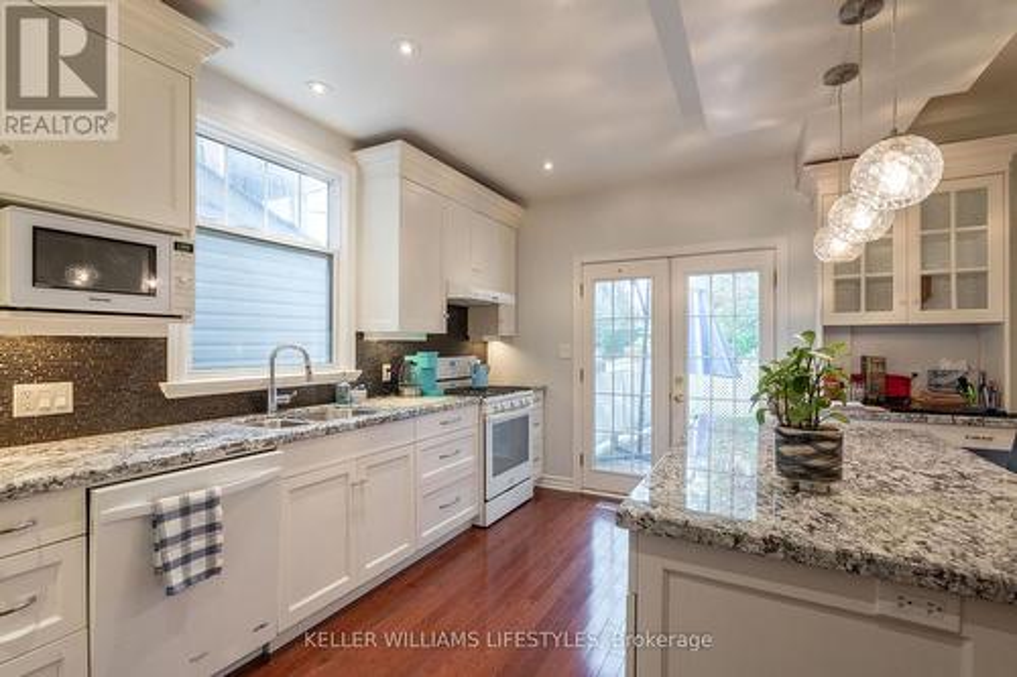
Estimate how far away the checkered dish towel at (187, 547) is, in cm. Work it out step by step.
Edges: (184, 493), (183, 591)
True size ≈ 32.9 cm
Apparent size = √((184 − 183)² + (591 − 493)²) = 98 px
Focal length ≈ 480 px
Depth = focal length × true size / apparent size = 480 × 32.9 / 98 = 161.1 cm
